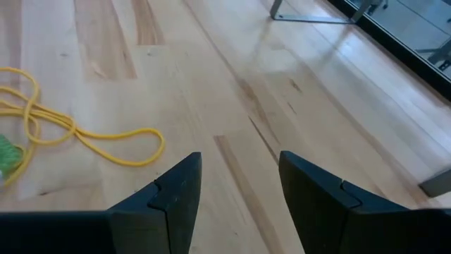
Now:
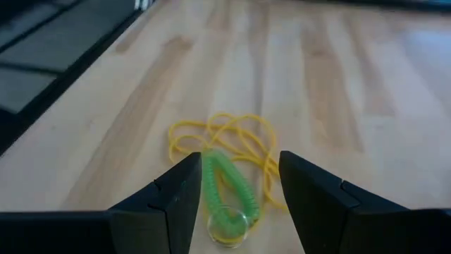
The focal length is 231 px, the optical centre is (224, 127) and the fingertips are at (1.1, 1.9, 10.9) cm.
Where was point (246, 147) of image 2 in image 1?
[2, 102]
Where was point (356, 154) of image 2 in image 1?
[130, 82]
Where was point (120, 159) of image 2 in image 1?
out of view
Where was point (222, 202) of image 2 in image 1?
out of view
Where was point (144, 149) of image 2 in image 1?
out of view
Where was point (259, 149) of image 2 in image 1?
[19, 99]
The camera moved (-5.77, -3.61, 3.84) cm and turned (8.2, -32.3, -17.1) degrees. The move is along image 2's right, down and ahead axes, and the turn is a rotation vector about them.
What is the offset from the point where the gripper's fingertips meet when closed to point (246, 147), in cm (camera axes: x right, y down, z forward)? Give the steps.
Match in image 1: (2, 102)
Lens distortion: small
With the camera's turn undone = (2, 102) rotated by (-8.2, 32.3, 17.1) degrees = (184, 107)
Parallax in x = 184 - 246 = -62 px
Pixels from centre = 184 - 224 = -40 px
Depth = (focal length * move right - pixels from centre * move ahead) / parallax = (231 * (-5.77) - (-40) * 3.84) / (-62) = (-1332.87 - (-153.6)) / (-62) = -1179.27 / (-62) = 19.0 cm
Right of the camera = (x - centre x) * depth / focal length = (246 - 224) * 19.0 / 231 = 1.8 cm
Down from the camera = (y - centre y) * depth / focal length = (147 - 127) * 19.0 / 231 = 1.6 cm
Offset = (right, down, depth) - fingertips = (1.8, 1.6, 19.0) - (1.1, 1.9, 10.9) = (0.7, -0.3, 8.1) cm
Between the fingers? no
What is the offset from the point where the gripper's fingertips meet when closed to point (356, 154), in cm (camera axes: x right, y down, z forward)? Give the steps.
Match in image 1: (130, 82)
Lens distortion: small
With the camera's turn undone = (130, 82) rotated by (-8.2, 32.3, 17.1) degrees = (276, 112)
Parallax in x = 276 - 356 = -80 px
Pixels from centre = 276 - 224 = 52 px
Depth = (focal length * move right - pixels from centre * move ahead) / parallax = (231 * (-5.77) - 52 * 3.84) / (-80) = (-1332.87 - 199.68) / (-80) = -1532.55 / (-80) = 19.2 cm
Right of the camera ≈ 11.2 cm
Down from the camera ≈ 2.3 cm
Offset = (right, down, depth) - fingertips = (11.2, 2.3, 19.2) - (1.1, 1.9, 10.9) = (10.1, 0.4, 8.3) cm
Between the fingers? no
